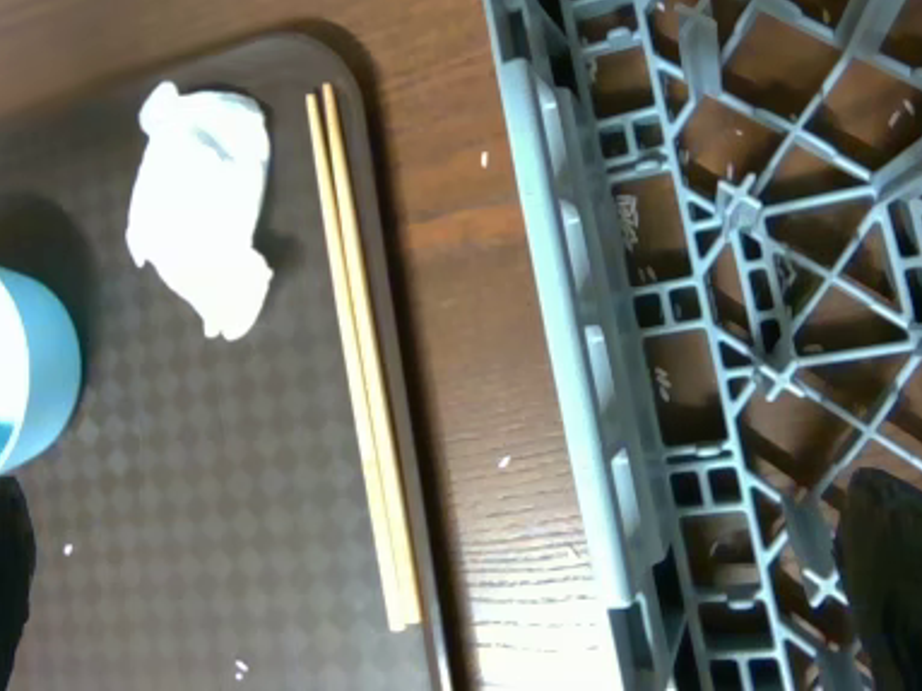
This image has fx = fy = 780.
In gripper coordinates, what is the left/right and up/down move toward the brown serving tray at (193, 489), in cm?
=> To line the gripper up with the brown serving tray at (193, 489) in its own frame, it should move 12.1 centimetres to the left and 18.8 centimetres down.
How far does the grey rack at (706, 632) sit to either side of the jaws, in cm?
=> Roughly 9.7 centimetres to the right for the grey rack at (706, 632).
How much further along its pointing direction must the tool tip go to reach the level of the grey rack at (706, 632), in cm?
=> Roughly 13.1 centimetres.
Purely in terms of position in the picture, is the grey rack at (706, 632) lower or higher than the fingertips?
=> The grey rack at (706, 632) is lower in the picture.
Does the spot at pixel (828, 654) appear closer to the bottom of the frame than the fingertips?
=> Yes.
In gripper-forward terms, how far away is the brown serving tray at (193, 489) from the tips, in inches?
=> 8.8 inches along the approach axis.
